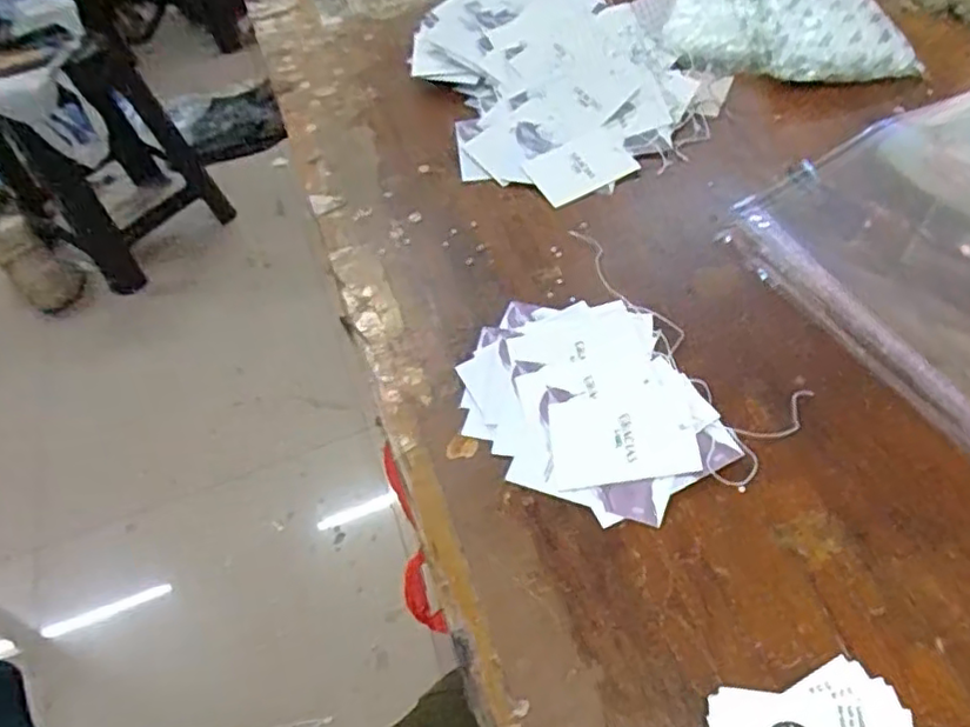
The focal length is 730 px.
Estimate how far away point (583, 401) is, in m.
0.484
